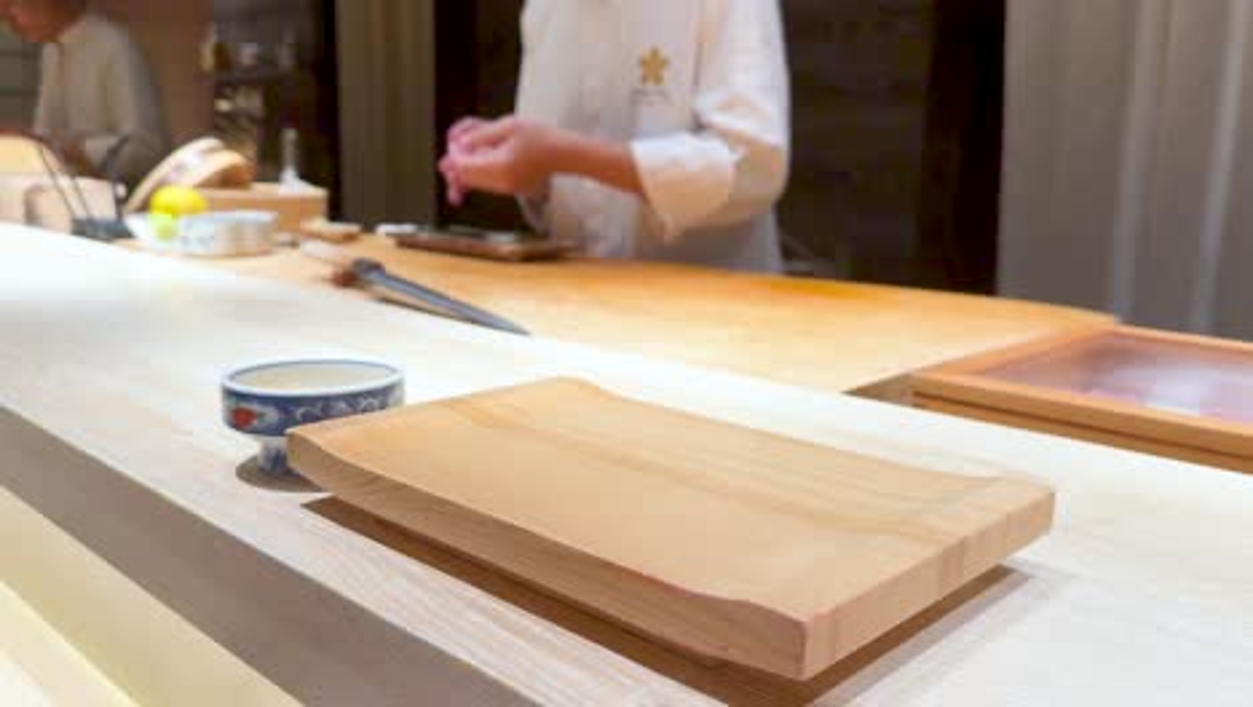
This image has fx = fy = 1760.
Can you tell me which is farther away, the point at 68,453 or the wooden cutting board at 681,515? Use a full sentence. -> In terms of distance to the camera, between the point at 68,453 and the wooden cutting board at 681,515 the larger belongs to the point at 68,453.
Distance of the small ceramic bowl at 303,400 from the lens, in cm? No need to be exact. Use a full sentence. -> The small ceramic bowl at 303,400 appears at a camera distance of 79 cm.
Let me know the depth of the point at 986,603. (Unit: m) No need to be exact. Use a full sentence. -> Along the camera's viewing axis, the point at 986,603 is 0.71 m out.
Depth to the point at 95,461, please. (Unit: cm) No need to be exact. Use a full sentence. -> The point at 95,461 is at a depth of 81 cm.
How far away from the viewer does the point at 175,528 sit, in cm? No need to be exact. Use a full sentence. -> The point at 175,528 lies at roughly 77 cm from the camera.
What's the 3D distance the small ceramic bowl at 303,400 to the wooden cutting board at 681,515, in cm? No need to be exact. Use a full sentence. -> The distance separating the small ceramic bowl at 303,400 and the wooden cutting board at 681,515 is roughly 19 cm.
